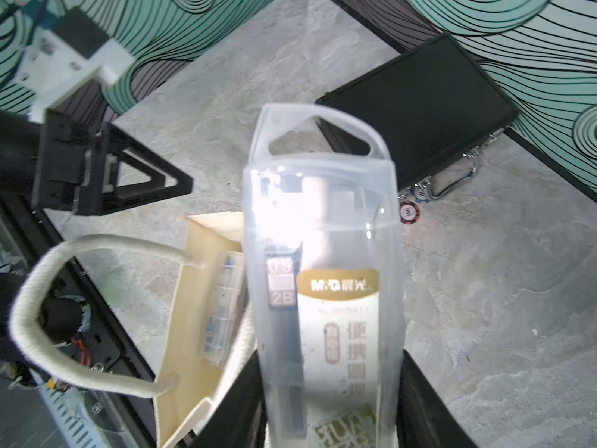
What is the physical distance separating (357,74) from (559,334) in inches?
22.43

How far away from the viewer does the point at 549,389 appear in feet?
1.123

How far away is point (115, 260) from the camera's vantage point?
0.467m

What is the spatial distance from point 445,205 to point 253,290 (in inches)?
17.82

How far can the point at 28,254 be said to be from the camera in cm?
47.7

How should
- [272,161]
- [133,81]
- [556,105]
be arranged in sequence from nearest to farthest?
1. [272,161]
2. [556,105]
3. [133,81]

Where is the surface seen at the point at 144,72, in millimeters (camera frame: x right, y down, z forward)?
(-321, -299, 566)

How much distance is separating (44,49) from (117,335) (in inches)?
14.81

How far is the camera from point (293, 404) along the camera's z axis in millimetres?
76

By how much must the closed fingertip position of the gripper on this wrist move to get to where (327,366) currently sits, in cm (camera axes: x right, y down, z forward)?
(-0.3, -1.2, -2.4)

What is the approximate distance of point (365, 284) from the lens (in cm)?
6.8

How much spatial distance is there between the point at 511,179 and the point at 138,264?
68.5 centimetres

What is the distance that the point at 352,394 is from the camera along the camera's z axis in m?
0.073

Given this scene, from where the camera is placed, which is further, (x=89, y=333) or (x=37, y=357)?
(x=89, y=333)

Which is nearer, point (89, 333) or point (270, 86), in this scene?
point (89, 333)

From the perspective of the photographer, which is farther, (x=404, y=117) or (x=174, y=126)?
(x=174, y=126)

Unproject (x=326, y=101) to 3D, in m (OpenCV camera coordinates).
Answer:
(0.052, -0.200, 0.436)

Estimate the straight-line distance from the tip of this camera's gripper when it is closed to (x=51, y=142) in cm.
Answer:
22.4

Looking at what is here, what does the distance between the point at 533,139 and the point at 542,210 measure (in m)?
0.142

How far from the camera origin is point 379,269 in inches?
2.68

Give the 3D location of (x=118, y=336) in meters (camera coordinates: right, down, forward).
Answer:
(-0.281, 0.165, 0.432)

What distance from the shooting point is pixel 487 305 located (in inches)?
14.99

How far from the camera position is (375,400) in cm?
7.3

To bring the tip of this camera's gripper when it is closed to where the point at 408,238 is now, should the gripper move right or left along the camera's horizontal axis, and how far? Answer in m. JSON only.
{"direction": "right", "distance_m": 0.182}

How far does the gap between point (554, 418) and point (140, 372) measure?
62.3 cm

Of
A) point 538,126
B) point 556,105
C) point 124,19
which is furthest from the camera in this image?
point 124,19

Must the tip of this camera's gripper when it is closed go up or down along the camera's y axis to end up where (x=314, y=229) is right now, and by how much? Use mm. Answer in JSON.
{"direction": "up", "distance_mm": 48}
